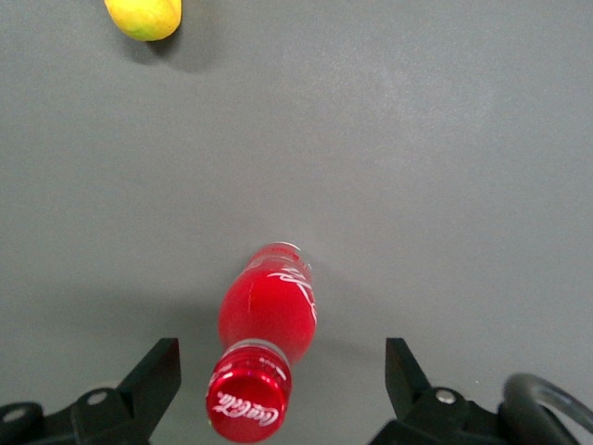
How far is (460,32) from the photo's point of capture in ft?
0.925

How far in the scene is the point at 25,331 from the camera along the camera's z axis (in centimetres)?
29.3

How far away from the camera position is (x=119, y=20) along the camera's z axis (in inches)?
9.41

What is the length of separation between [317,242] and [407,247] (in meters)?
0.075

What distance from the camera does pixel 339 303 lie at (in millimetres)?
299

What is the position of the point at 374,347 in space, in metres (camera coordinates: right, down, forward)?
(0.063, 0.106, 0.304)

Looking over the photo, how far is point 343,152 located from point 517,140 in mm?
145

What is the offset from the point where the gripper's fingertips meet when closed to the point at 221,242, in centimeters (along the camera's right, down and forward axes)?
(-5.4, -3.8, 13.6)

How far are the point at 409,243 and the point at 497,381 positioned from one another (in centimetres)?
14.9

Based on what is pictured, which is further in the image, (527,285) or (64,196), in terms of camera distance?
(527,285)

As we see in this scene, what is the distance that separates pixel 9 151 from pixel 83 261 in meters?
0.103

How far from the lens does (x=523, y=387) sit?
12.27 inches

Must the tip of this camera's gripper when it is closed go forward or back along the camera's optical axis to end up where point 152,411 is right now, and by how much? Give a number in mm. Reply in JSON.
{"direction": "back", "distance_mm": 37}

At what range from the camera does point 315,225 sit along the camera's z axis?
293 millimetres

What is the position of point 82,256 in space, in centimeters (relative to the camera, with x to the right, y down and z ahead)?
(-17.7, 2.7, 28.9)

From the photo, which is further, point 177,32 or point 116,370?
point 116,370

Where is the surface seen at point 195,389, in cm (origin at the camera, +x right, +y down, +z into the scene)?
(-9.0, 14.2, 30.2)

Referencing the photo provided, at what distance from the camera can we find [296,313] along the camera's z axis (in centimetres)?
15.0

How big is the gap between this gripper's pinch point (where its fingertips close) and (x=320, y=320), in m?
0.150

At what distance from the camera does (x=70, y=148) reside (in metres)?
0.280

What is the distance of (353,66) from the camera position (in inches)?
11.08

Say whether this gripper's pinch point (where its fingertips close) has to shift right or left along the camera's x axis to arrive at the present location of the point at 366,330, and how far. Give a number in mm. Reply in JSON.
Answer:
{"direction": "right", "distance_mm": 66}

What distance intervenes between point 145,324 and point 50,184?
136 mm

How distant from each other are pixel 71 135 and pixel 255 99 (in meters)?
0.148
